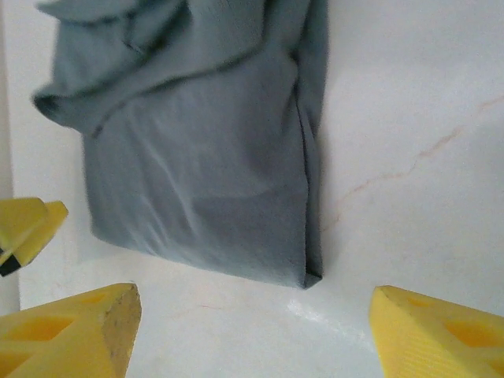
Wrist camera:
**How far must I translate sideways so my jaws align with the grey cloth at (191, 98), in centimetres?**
3.5 cm left

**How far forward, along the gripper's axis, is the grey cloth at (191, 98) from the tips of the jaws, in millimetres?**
105 mm

